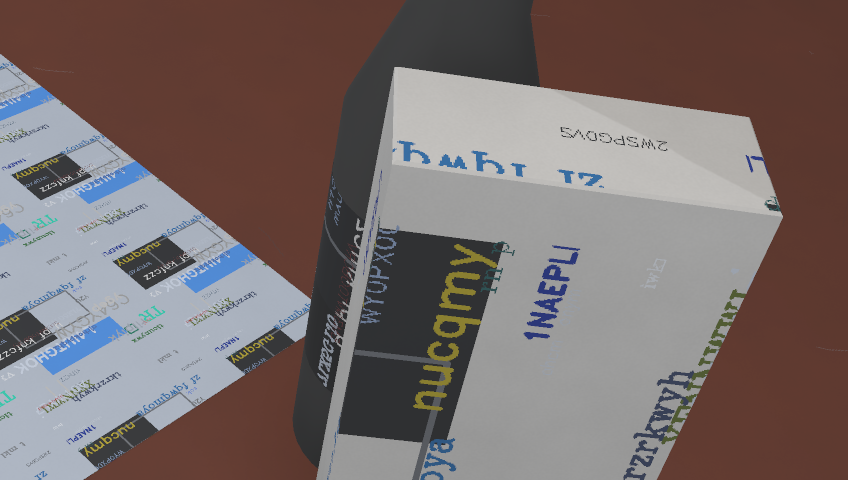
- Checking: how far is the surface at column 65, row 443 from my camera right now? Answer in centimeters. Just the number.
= 42.1
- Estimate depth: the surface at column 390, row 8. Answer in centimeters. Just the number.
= 66.5
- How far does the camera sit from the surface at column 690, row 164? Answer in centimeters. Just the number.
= 30.1
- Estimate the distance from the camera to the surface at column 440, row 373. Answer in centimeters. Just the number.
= 32.9
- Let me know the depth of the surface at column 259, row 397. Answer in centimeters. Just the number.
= 45.1
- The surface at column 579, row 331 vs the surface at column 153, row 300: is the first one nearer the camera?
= Yep.
